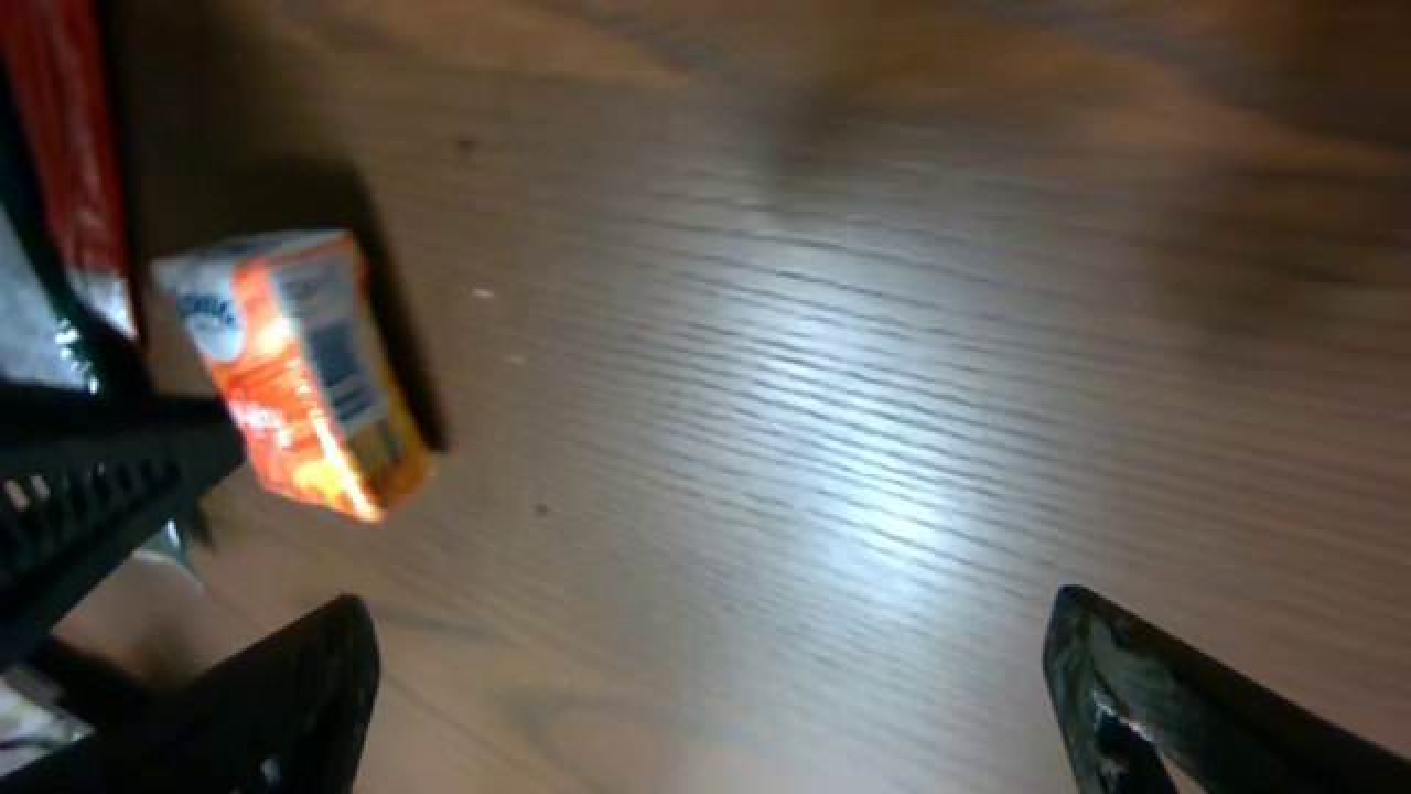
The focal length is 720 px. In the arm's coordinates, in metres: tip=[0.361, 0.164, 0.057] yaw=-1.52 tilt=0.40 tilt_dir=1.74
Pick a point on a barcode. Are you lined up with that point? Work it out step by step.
Barcode: pixel (336, 356)
Going straight down, the gripper lands at: (827, 420)
Gap right in the picture: about -0.119 m
Gap up in the picture: about 0.002 m
Picture right, in the arm's axes = (cos(yaw), sin(yaw)) = (cos(-1.52), sin(-1.52)) = (0.051, -0.999)
Picture up, in the arm's axes = (-sin(yaw), cos(yaw)) = (0.999, 0.051)
Move = gap right * picture right + gap up * picture up = -0.119 * (0.051, -0.999) + 0.002 * (0.999, 0.051) = (-0.004, 0.119) m
Target = tip + move = (0.361, 0.164) + (-0.004, 0.119) = (0.357, 0.283) m
Distance to move = sqrt((-0.004)^2 + 0.119^2) = 0.119 m
Lined up (within 0.02 m)? 0.119 >= 0.02, so no
